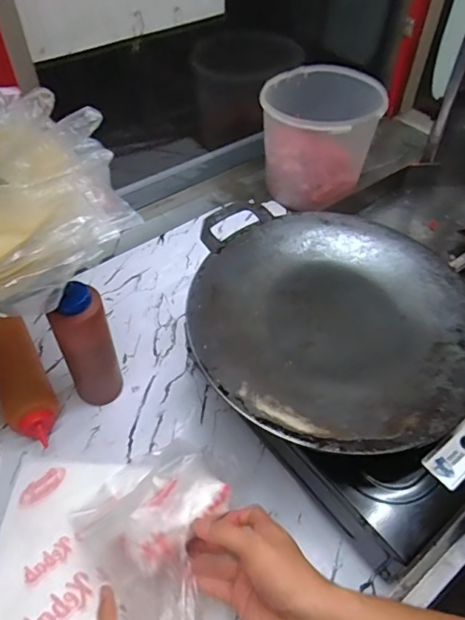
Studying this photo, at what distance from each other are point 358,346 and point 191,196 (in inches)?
17.58

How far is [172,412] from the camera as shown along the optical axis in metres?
0.60

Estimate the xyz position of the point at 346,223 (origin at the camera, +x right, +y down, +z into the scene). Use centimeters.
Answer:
(15.2, -11.5, 63.2)

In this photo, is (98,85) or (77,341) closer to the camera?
(77,341)

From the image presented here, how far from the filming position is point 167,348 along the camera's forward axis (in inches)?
26.24

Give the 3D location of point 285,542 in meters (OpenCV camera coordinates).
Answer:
(0.046, 0.203, 0.412)

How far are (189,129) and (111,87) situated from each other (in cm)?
17.0

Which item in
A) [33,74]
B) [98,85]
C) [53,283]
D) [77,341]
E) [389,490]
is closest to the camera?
[53,283]

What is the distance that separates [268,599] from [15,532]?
11.40 inches

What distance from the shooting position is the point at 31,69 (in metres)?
0.57

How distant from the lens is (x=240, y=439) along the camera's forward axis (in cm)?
58.0

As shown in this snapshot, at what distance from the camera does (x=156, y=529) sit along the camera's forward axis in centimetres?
41.8

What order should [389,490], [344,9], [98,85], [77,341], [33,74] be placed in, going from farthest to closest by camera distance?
[344,9] → [98,85] → [33,74] → [77,341] → [389,490]

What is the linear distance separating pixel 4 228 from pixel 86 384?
0.809ft

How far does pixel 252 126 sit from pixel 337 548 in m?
0.75

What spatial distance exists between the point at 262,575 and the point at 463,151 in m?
1.00

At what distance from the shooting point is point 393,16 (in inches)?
38.16

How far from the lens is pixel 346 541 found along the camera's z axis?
1.654ft

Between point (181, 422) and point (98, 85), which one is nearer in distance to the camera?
point (181, 422)

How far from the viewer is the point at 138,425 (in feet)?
1.94

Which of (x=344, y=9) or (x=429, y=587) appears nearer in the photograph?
(x=429, y=587)

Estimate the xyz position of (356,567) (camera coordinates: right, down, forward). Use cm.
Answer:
(12.9, 26.8, 49.2)

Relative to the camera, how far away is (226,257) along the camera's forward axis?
1.940ft
